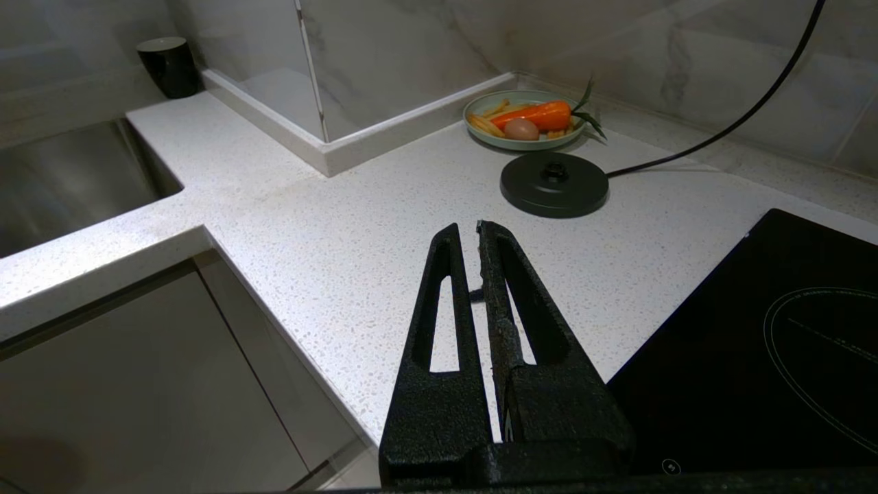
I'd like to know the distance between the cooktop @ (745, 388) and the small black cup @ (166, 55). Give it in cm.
approximately 97.5 centimeters
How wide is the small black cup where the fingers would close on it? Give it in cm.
approximately 8.2 centimeters
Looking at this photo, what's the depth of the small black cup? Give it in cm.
approximately 79.0 centimeters
